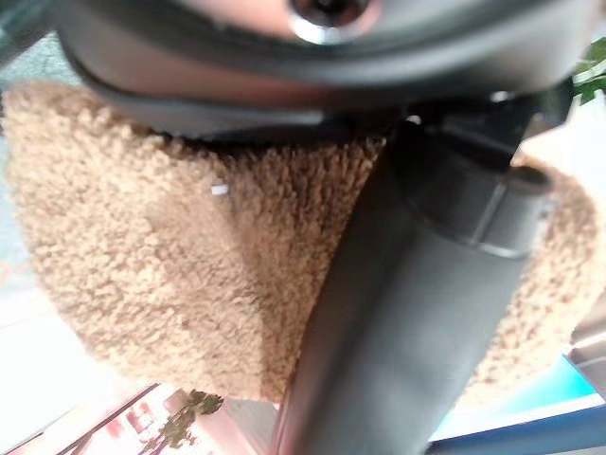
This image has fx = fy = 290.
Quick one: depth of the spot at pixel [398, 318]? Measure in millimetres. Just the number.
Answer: 66
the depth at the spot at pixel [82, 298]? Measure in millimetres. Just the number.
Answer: 90
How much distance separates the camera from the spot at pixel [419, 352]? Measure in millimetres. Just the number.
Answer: 67
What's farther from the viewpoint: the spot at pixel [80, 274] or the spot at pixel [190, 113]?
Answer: spot at pixel [80, 274]
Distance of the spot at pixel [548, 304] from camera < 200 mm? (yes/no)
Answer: Yes.
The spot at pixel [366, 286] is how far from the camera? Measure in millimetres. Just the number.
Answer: 69
